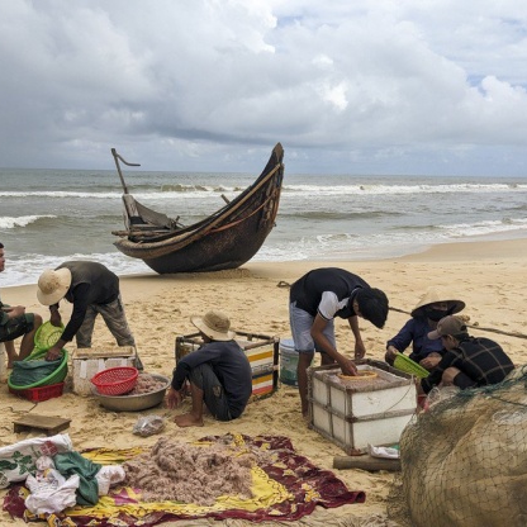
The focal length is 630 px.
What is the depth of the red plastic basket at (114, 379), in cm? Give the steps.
Opposite edges: (90, 381), (137, 381)
Physical span ≈ 39.3 cm
Span in the image = 137 − 90 = 47 px
Depth = focal length × physical span ÷ span in the image = 630 × 39.3 ÷ 47 = 526.8 cm
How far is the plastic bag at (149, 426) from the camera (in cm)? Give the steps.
Opposite edges: (132, 431), (166, 422)
Physical span ≈ 25.9 cm
Span in the image = √((166 − 132)² + (431 − 422)²) = 35 px
Depth = focal length × physical span ÷ span in the image = 630 × 25.9 ÷ 35 = 466.2 cm
